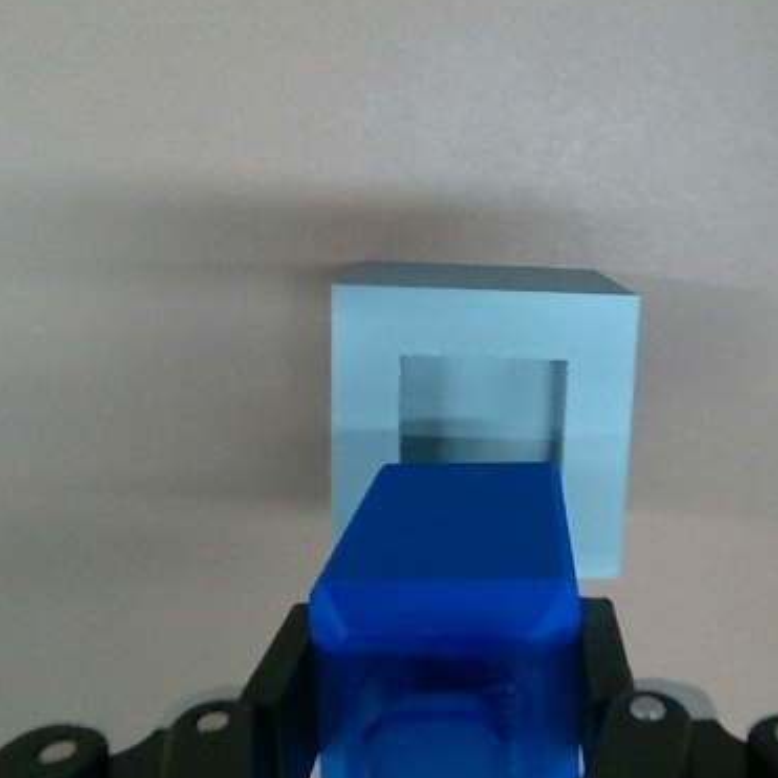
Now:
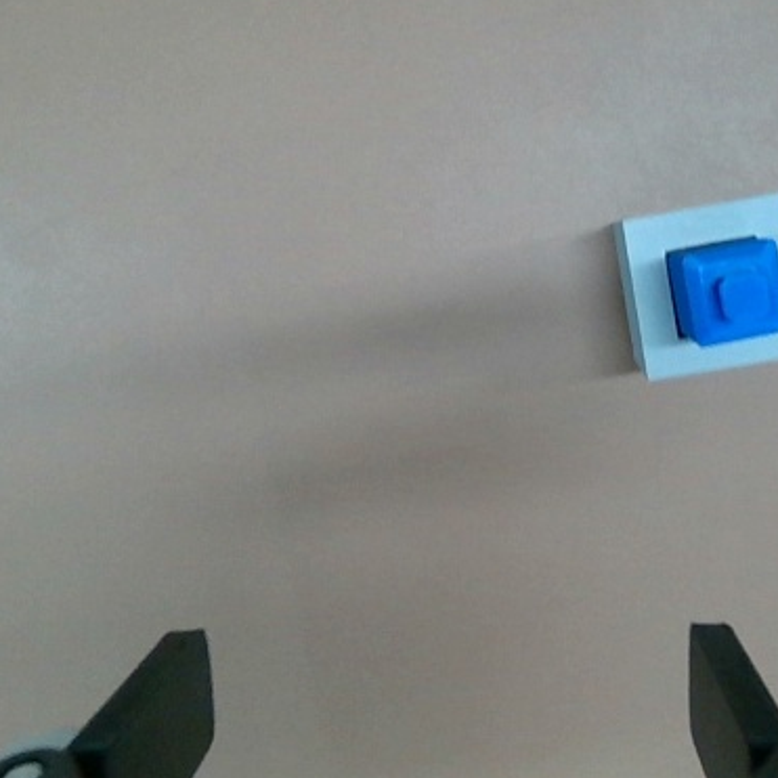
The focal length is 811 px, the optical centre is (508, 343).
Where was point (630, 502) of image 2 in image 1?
hidden
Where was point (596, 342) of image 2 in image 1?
[295, 443]
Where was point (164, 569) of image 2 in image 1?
out of view
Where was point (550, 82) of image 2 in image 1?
[293, 2]
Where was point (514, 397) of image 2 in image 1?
[148, 502]
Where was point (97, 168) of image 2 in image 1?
out of view
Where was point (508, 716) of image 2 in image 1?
out of view
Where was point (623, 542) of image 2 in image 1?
hidden
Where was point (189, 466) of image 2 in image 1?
out of view
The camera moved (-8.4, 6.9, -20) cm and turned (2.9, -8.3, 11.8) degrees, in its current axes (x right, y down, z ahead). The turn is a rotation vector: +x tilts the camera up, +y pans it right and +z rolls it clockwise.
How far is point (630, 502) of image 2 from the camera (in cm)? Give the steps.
Match in image 1: hidden, so can't triangulate
Depth ~ 54.3 cm
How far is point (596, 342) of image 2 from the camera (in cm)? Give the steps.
Match in image 1: (295, 443)
Lens distortion: small
Without the rotation = (295, 443) rotated by (-2.9, 8.3, -11.8) degrees = (443, 511)
Disparity in y = 511 - 342 = 169 px
Pixels from centre = 511 - 343 = 168 px
Depth = (focal length * move down - pixels from centre * move ahead) / disparity = (811 * 6.9 - 168 * (-20)) / 169 = (5595.9 - (-3360)) / 169 = 8955.9 / 169 = 53.0 cm
